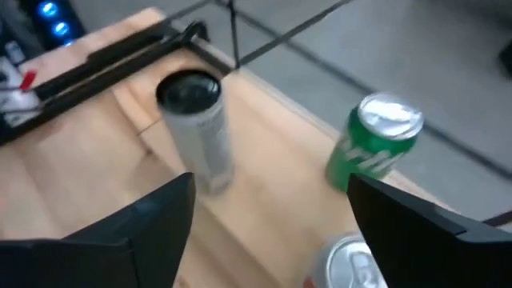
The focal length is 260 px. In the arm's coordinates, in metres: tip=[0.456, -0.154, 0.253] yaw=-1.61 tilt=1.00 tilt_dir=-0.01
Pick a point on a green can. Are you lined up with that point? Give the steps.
Green can: at (385, 122)
Going straight down, the gripper lands at: (273, 275)
Gap right in the picture ≈ 0.103 m
Gap up in the picture ≈ 0.103 m
Picture right, in the arm's axes = (cos(yaw), sin(yaw)) = (cos(-1.61), sin(-1.61)) = (-0.039, -0.999)
Picture up, in the arm's axes = (-sin(yaw), cos(yaw)) = (0.999, -0.039)
Move = gap right * picture right + gap up * picture up = 0.103 * (-0.039, -0.999) + 0.103 * (0.999, -0.039) = (0.099, -0.107) m
New position = tip + move = (0.456, -0.154) + (0.099, -0.107) = (0.555, -0.261) m
Length of the move = sqrt(0.099^2 + (-0.107)^2) = 0.146 m
Lined up (within 0.02 m)? 0.146 >= 0.02, so no
